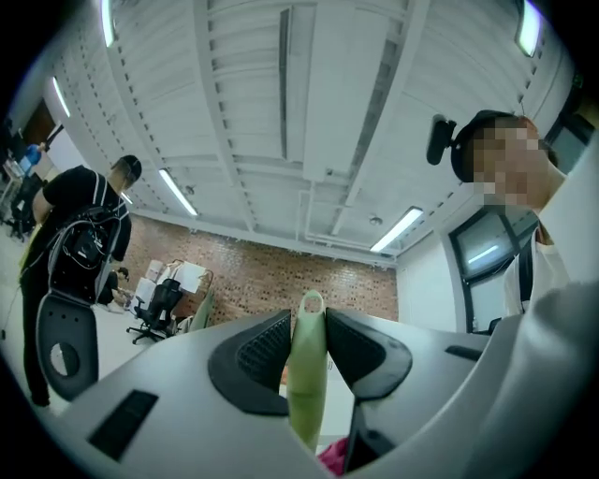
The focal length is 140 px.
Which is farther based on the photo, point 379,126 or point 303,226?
point 303,226

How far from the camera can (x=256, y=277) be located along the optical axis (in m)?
2.658

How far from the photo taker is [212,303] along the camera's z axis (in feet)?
7.568

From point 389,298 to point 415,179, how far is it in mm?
2344

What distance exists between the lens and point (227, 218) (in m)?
3.172

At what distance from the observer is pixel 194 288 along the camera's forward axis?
6.616 ft

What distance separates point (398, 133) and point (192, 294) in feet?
13.735

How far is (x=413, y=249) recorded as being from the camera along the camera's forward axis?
247.5 centimetres

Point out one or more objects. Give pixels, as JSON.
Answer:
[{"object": "handle", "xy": [306, 374]}]

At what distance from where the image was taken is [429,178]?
1.464 m

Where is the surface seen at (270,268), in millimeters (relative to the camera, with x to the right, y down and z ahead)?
(-680, 602, 2766)

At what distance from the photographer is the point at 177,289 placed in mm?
1689

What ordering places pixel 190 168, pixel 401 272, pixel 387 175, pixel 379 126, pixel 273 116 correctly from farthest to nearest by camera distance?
pixel 401 272, pixel 190 168, pixel 387 175, pixel 273 116, pixel 379 126

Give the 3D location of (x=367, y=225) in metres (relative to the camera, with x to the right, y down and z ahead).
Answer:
(1.188, -0.251, 2.554)

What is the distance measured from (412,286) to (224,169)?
378.5cm

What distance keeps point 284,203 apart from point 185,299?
2796 millimetres

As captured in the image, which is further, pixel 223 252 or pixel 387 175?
pixel 223 252

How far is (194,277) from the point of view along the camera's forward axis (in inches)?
82.89
